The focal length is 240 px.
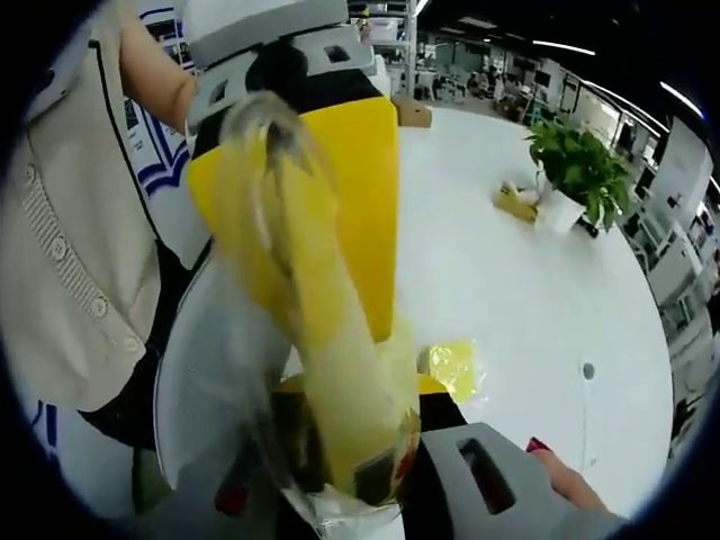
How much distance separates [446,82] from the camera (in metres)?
3.86

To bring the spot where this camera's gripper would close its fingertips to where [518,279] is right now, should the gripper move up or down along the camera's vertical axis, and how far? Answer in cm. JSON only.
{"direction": "up", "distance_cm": 2.6}

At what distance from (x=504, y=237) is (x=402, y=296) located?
32.2 cm

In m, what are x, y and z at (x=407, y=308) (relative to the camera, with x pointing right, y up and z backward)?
(0.082, -0.076, -0.413)

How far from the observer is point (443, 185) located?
2.155 ft

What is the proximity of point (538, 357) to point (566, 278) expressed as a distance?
25.0 cm

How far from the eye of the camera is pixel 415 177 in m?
0.69

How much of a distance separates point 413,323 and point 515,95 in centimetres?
574.7

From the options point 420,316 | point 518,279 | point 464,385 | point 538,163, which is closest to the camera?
point 464,385

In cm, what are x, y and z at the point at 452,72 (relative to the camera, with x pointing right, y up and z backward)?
(208.6, 444.3, -378.6)

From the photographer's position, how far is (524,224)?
0.55 m

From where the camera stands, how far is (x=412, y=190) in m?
0.64

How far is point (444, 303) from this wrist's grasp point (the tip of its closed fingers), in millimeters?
321

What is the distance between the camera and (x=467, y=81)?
12.846ft

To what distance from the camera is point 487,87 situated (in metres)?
3.77

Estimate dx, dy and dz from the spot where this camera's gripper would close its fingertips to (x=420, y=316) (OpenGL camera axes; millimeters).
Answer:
(91, -33, -275)

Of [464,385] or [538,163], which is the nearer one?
[464,385]

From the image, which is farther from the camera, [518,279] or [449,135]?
[449,135]

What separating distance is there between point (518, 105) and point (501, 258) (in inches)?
216.13

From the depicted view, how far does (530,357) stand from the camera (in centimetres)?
33.0

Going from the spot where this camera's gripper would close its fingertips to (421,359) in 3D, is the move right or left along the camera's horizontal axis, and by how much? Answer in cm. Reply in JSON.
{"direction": "right", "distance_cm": 8.2}

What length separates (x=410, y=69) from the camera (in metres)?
1.49

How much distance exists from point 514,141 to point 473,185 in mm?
742

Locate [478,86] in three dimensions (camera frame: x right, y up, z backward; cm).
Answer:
(275.3, 424.7, -387.7)

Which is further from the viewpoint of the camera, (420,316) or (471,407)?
(420,316)

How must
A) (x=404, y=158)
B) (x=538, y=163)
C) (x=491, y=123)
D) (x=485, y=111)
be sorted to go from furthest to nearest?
(x=485, y=111) → (x=491, y=123) → (x=404, y=158) → (x=538, y=163)

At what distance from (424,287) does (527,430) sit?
0.34 meters
